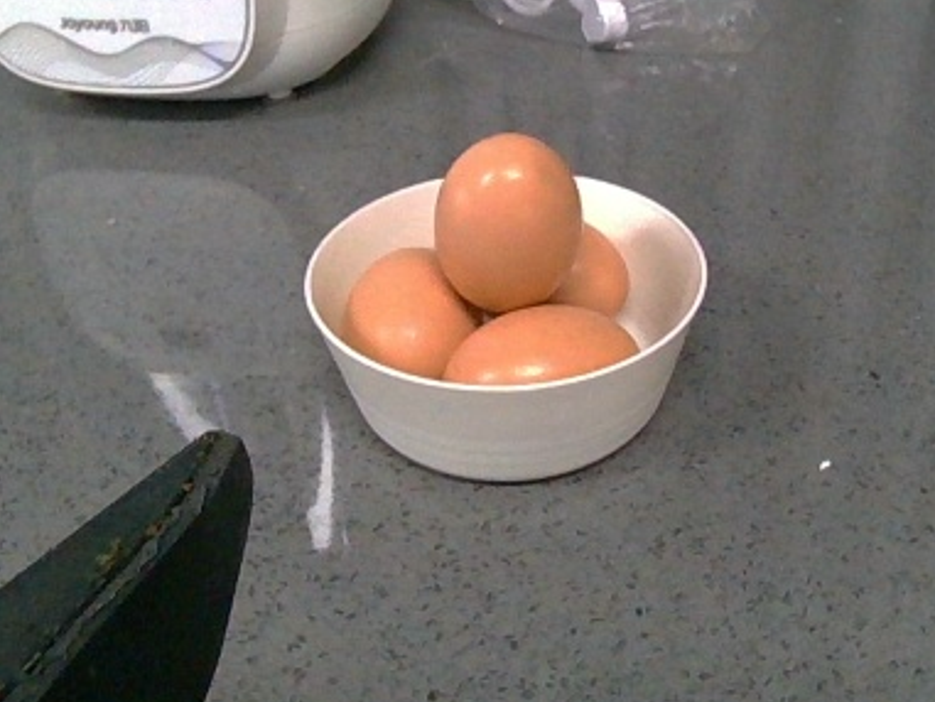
Q: Distance of the smooth brown egg at [506, 217] from the gripper fingertips (m)? Digits only.
A: 0.170
Q: how much further does the gripper need to advance to be level with the round white bowl at [501, 430]
(Unit: m) Digits only.
A: 0.121
Q: Is the round white bowl at [501, 430] found on the right side of the jaws from the camera's view?
A: Nope
